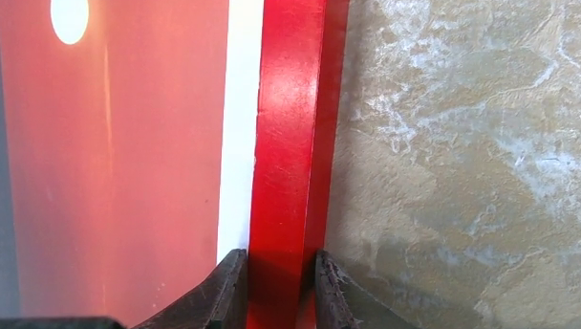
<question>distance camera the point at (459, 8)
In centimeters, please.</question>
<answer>12.1 cm</answer>
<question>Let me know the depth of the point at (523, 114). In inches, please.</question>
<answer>4.6 in</answer>
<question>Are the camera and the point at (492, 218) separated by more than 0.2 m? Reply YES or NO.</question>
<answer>NO</answer>
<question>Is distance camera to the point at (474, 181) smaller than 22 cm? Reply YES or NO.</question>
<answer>YES</answer>
